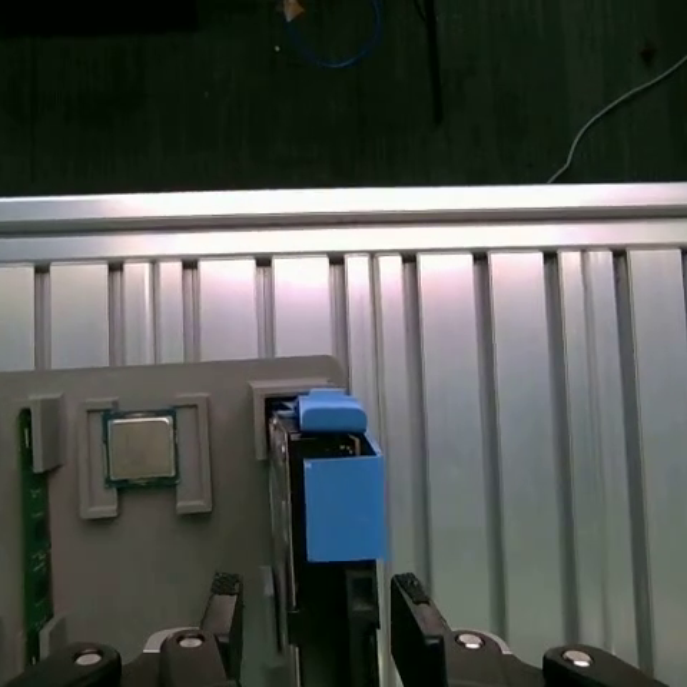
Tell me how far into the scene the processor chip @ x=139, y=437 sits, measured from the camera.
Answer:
About 27.8cm.
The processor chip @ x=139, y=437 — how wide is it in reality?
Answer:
About 3.4cm.
